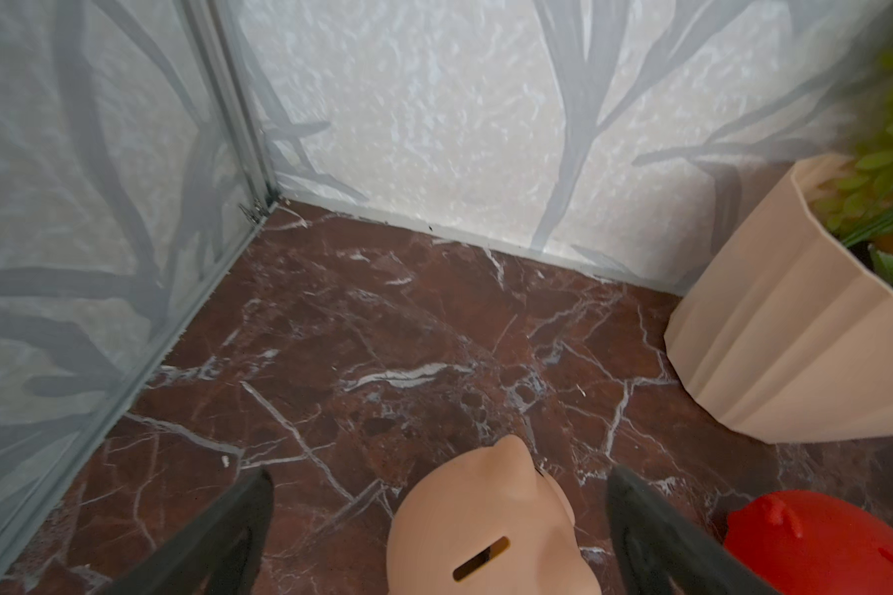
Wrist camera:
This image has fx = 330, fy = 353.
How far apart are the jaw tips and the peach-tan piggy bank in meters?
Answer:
Roughly 0.105 m.
